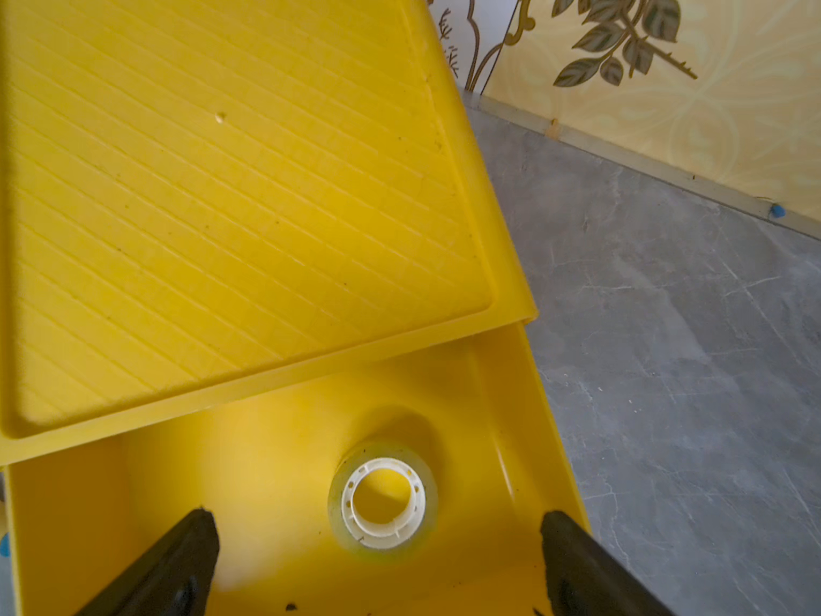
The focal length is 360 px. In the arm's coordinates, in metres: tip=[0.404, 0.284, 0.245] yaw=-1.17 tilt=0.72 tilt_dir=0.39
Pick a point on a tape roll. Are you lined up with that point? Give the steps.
Tape roll: at (380, 539)
Going straight down, the gripper lands at: (371, 487)
Offset right in the image ≈ 0.003 m
Offset up in the image ≈ -0.018 m
Image right, in the arm's axes = (cos(yaw), sin(yaw)) = (cos(-1.17), sin(-1.17)) = (0.390, -0.921)
Image up, in the arm's axes = (-sin(yaw), cos(yaw)) = (0.921, 0.390)
Move = offset right · image right + offset up · image up = 0.003 · (0.390, -0.921) + (-0.018) · (0.921, 0.390) = (-0.015, -0.010) m
Goal = tip + move = (0.404, 0.284) + (-0.015, -0.010) = (0.389, 0.274) m
Length of the move = √((-0.015)² + (-0.010)²) = 0.018 m
Lined up (within 0.02 m)? 0.018 < 0.02, so yes
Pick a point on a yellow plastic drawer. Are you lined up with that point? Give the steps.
Yellow plastic drawer: at (237, 229)
Going straight down, the gripper lands at: (371, 487)
Offset right in the image ≈ -0.047 m
Offset up in the image ≈ 0.085 m
Image right, in the arm's axes = (cos(yaw), sin(yaw)) = (cos(-1.17), sin(-1.17)) = (0.390, -0.921)
Image up, in the arm's axes = (-sin(yaw), cos(yaw)) = (0.921, 0.390)
Move = offset right · image right + offset up · image up = -0.047 · (0.390, -0.921) + 0.085 · (0.921, 0.390) = (0.060, 0.076) m
Goal = tip + move = (0.404, 0.284) + (0.060, 0.076) = (0.464, 0.360) m
Length of the move = √(0.060² + 0.076²) = 0.097 m
Lined up (within 0.02 m)? 0.097 ≥ 0.02, so no
